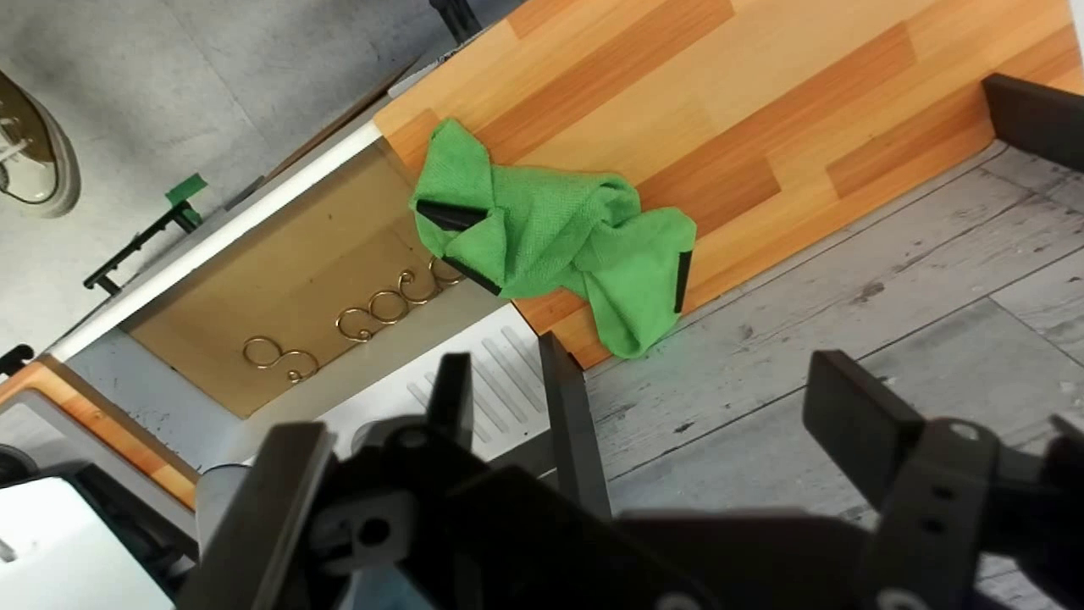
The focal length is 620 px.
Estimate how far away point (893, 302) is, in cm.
36.8
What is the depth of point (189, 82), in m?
1.012
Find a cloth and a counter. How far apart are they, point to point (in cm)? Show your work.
Cloth: at (551, 230), depth ~ 40.2 cm
Counter: at (812, 76), depth ~ 39.3 cm
Offset in the image plane ~ 19.1 cm
Depth offset = 40.2 - 39.3 = 0.9 cm
Total distance = sqrt(offset in the image plane**2 + depth offset**2) = sqrt(19.1**2 + 0.9**2) = 19.1 cm
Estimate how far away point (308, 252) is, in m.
0.534
